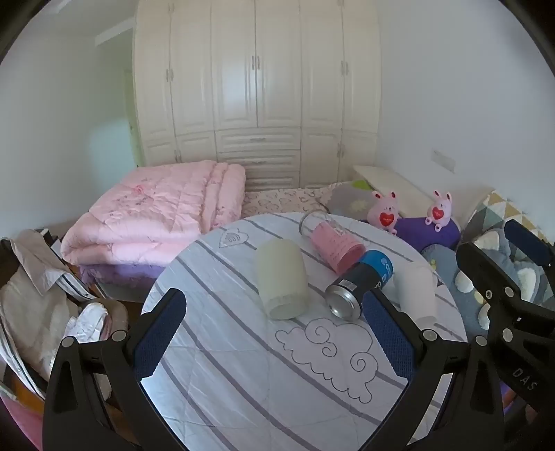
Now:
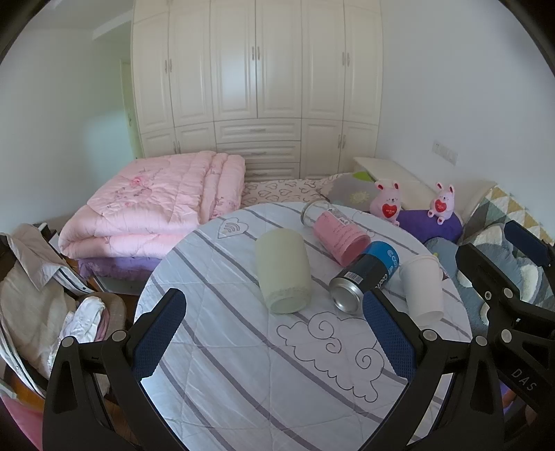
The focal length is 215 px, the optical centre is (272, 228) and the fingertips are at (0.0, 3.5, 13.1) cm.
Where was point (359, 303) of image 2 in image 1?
[354, 309]
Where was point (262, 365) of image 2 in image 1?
[262, 368]
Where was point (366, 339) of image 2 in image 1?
[360, 343]
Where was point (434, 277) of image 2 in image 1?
[427, 284]
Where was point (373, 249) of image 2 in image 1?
[368, 258]
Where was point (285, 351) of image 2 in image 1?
[283, 355]
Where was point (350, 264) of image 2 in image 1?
[345, 272]
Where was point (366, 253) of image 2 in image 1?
[361, 262]
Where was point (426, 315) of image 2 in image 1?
[420, 320]
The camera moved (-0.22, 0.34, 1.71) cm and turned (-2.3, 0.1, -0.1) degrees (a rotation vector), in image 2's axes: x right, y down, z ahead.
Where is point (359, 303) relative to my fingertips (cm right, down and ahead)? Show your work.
Same point in image 1: (354, 309)
Lens distortion: too large to triangulate
Depth: about 24.0 cm
Right of the camera: about 10.8 cm
Down from the camera: about 9.3 cm
From the fingertips = (right, down, depth) - fingertips = (10.8, 9.3, 24.0) - (0.0, 3.5, 13.1) = (10.8, 5.8, 10.9) cm
Between the fingers? no
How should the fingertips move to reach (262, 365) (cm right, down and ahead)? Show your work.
Same point in image 1: (262, 368)
Lens distortion: too large to triangulate
Depth: about 21.3 cm
Right of the camera: about -1.2 cm
Down from the camera: about 15.9 cm
From the fingertips = (right, down, depth) - fingertips = (-1.2, 15.9, 21.3) - (0.0, 3.5, 13.1) = (-1.2, 12.4, 8.2) cm
Between the fingers? no
